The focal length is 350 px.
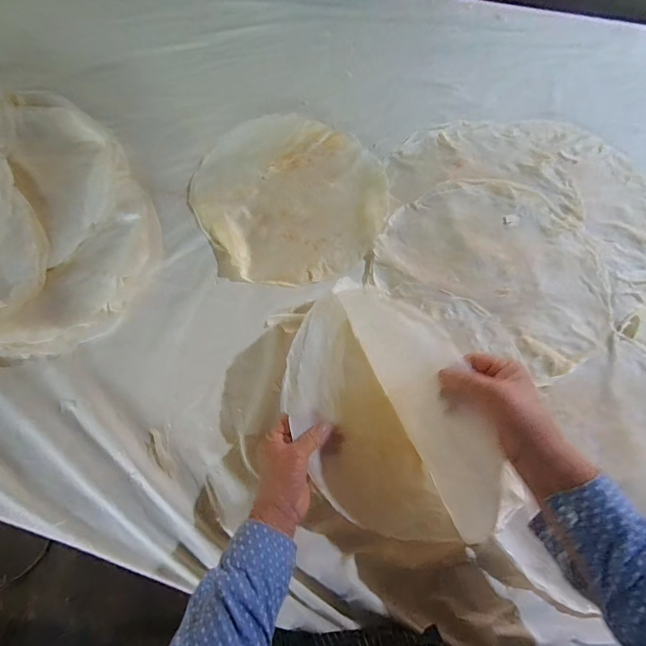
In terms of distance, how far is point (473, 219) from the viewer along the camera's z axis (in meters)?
0.574

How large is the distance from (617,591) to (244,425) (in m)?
0.400

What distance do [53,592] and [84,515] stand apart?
0.952 m

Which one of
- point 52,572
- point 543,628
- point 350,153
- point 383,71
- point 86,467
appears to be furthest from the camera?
point 52,572

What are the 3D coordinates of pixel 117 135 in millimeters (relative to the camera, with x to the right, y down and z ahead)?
(-370, -338, 626)

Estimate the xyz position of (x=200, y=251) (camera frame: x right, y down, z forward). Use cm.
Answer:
(-20.3, -11.8, 57.5)

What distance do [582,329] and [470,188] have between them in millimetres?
280

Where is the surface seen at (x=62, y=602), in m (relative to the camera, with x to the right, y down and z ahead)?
(-0.757, 0.815, 1.014)

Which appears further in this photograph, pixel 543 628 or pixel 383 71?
pixel 383 71

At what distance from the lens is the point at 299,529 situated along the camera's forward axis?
1.392 feet

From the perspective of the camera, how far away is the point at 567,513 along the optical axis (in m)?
0.286

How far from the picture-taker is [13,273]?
516mm

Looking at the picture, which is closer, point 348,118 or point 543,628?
point 543,628

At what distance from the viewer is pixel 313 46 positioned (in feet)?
2.439

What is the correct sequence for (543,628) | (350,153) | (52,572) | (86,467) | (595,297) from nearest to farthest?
(543,628)
(86,467)
(595,297)
(350,153)
(52,572)

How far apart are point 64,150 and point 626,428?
3.153 ft

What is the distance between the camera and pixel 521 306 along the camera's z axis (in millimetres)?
520

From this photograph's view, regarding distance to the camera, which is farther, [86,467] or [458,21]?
[458,21]

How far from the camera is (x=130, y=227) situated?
1.857 ft

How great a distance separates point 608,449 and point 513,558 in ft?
0.653

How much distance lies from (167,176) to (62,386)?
0.384 m

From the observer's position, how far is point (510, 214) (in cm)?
57.5

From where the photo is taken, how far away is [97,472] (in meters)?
0.454
